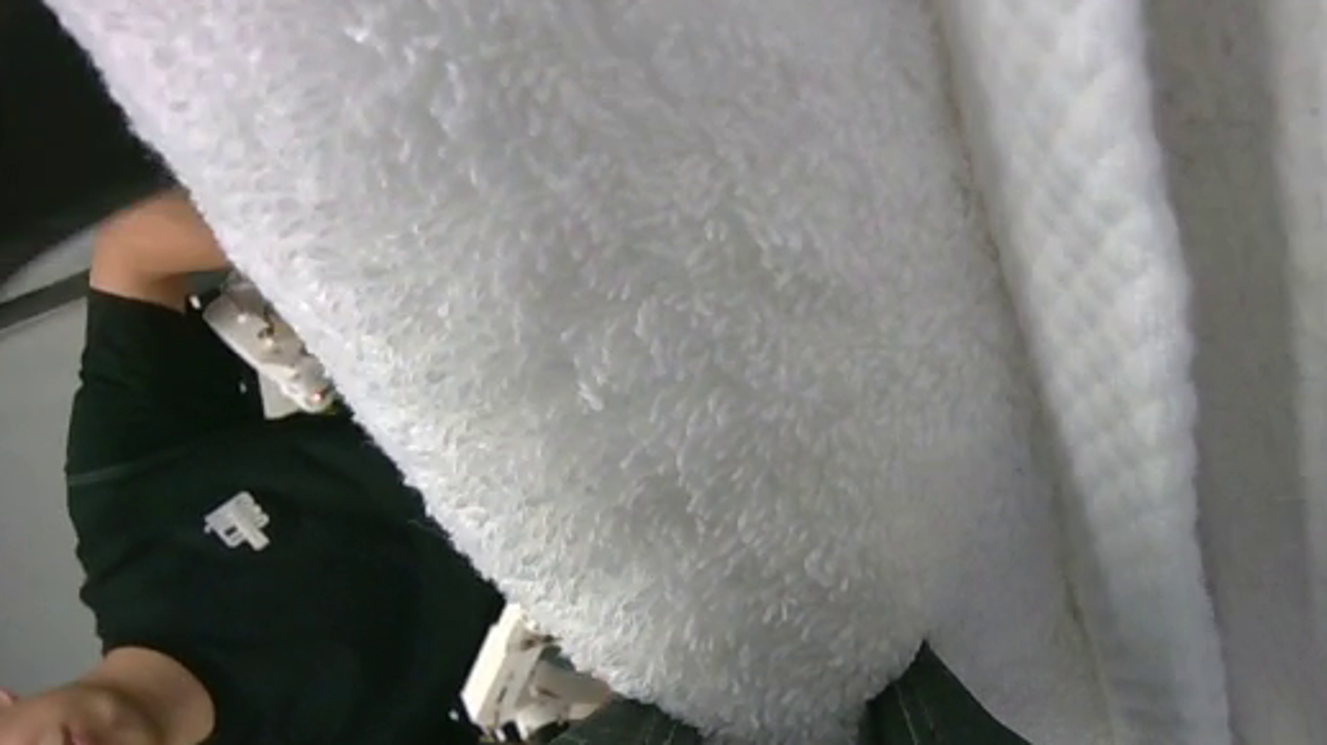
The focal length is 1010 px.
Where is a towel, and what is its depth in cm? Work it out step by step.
Pixel: (610, 195)
Endpoints: (428, 501), (1135, 32)
Size in pixels = √((1135 − 428)² + (501 − 32)²) = 848 px
Actual size ≈ 7.4 cm
Depth = focal length × actual size / size in pixels = 1010 × 7.4 / 848 = 8.8 cm
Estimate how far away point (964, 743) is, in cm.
9.6
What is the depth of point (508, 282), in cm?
8.4
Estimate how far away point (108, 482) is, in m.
0.966
